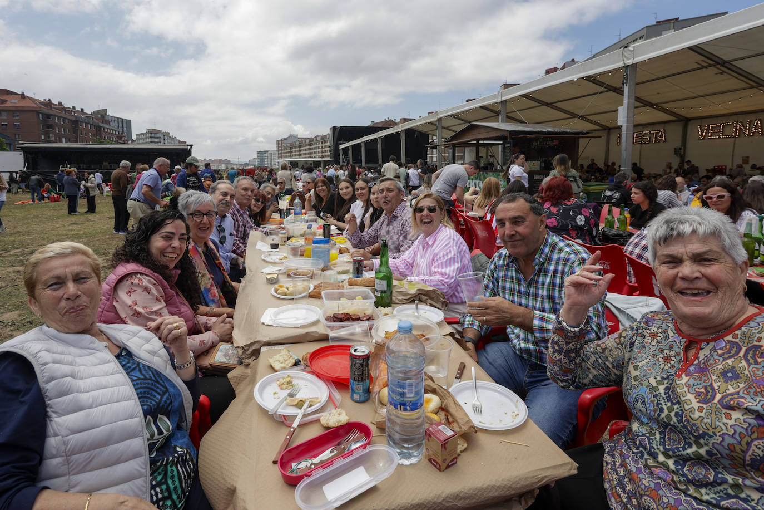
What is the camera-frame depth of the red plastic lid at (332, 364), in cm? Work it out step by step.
Edge pixels: (308, 364), (349, 364)
Real span across the view ≈ 19.9 cm
Apparent span = 349 - 308 = 41 px
Focal length ≈ 390 px
Distance from the camera = focal length × real span / apparent span = 390 × 19.9 / 41 = 189.3 cm
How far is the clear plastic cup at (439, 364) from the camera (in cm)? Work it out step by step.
Edge pixels: (442, 336), (436, 383)
Real span across the view ≈ 20.1 cm
Apparent span = √((442 - 436)² + (383 - 336)²) = 47 px
Distance from the camera = focal length × real span / apparent span = 390 × 20.1 / 47 = 166.8 cm
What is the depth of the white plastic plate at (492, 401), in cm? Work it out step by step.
Edge pixels: (448, 389), (527, 417)
Real span across the view ≈ 33.8 cm
Apparent span = √((527 - 448)² + (417 - 389)²) = 84 px
Distance from the camera = focal length × real span / apparent span = 390 × 33.8 / 84 = 156.9 cm
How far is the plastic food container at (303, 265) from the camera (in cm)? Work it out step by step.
Edge pixels: (283, 263), (323, 266)
Real span across the view ≈ 36.7 cm
Apparent span = √((323 - 283)² + (266 - 263)²) = 40 px
Distance from the camera = focal length × real span / apparent span = 390 × 36.7 / 40 = 357.8 cm
